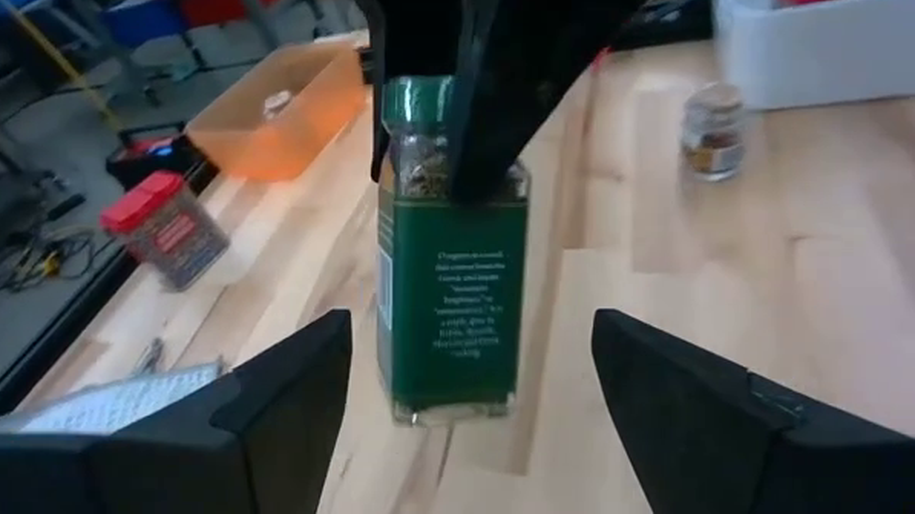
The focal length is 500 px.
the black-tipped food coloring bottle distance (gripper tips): not found
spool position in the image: no spool visible
the green label depth along approach from the jaw tips: 4 centimeters
